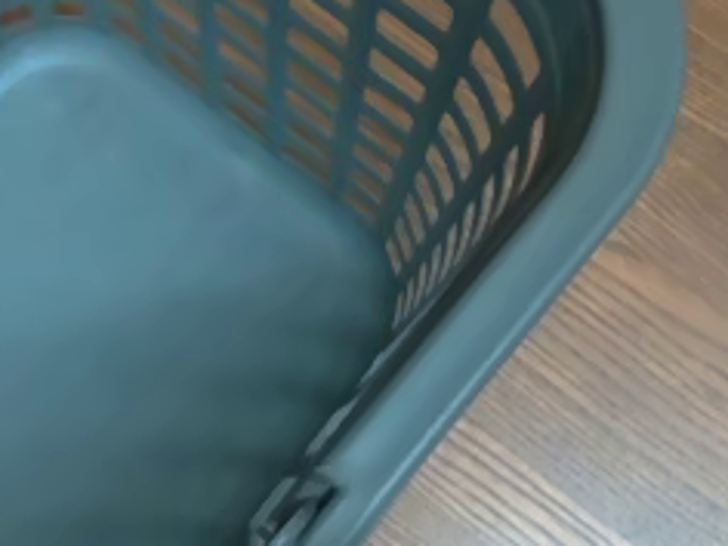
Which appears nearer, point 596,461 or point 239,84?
point 239,84

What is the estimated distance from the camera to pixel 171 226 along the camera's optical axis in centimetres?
47.1

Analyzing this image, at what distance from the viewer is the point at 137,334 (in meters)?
0.46

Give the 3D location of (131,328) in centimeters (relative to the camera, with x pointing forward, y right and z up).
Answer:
(45.8, -10.4, -2.6)

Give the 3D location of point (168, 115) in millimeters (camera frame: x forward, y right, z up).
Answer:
(484, -91, 73)

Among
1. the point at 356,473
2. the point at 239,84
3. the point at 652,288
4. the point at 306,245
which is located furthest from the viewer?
the point at 652,288

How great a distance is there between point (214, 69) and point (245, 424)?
0.509 feet

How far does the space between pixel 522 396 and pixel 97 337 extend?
0.659 feet

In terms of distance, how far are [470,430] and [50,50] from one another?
266mm

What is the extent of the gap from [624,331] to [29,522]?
29.1 cm

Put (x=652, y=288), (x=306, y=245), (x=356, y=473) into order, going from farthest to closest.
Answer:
(x=652, y=288), (x=306, y=245), (x=356, y=473)

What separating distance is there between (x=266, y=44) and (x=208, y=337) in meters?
0.14

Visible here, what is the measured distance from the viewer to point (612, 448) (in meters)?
0.48

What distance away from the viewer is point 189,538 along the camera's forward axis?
0.43 metres

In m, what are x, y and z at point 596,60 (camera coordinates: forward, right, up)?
(0.224, 0.052, 0.047)

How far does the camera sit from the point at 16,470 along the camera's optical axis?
440 mm

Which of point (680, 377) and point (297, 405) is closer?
point (297, 405)

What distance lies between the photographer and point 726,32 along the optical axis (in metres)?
0.54

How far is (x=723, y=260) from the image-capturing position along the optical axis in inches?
19.96

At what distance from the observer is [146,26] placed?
45.4 centimetres

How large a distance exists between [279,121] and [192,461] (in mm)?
153

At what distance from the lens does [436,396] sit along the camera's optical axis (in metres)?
0.19
